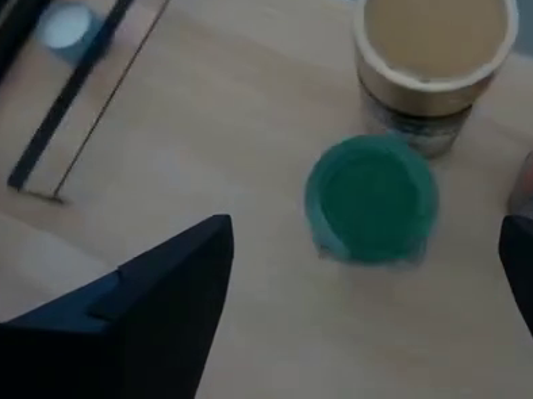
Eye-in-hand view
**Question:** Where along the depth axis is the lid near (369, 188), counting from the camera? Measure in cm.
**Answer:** 14.7

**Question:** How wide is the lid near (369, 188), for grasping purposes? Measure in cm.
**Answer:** 4.4

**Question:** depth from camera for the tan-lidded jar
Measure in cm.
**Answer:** 15.8

